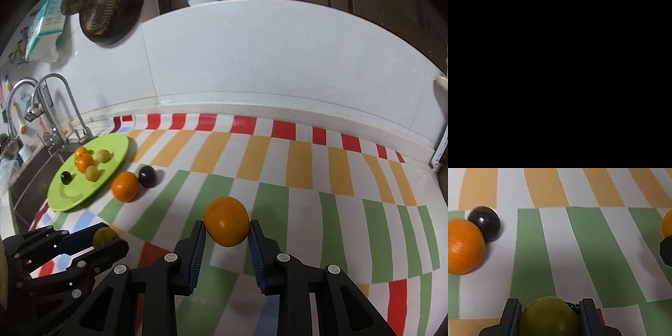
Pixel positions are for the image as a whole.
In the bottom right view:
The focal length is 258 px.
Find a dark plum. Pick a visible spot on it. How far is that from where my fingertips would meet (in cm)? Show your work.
Where the fingertips would meet: pixel (548, 308), depth ≈ 13.1 cm
Dark plum: pixel (485, 223), depth ≈ 20.2 cm
Ahead = object depth − fingertip depth = 20.2 − 13.1 = 7.1 cm
Right of the fingertips ≈ -5.1 cm
Down from the fingertips ≈ -4.9 cm
Total distance = √(ahead² + right² + down²) = √(7.1² + (-5.1)² + (-4.9)²) = 10.0 cm
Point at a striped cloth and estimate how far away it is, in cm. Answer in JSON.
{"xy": [535, 190], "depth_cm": 27.3}
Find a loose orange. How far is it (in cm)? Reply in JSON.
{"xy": [458, 245], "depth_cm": 17.2}
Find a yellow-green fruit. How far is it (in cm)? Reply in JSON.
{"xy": [549, 326], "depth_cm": 10.2}
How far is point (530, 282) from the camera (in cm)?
19.1
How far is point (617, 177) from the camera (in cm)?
31.3
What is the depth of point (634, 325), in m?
0.173
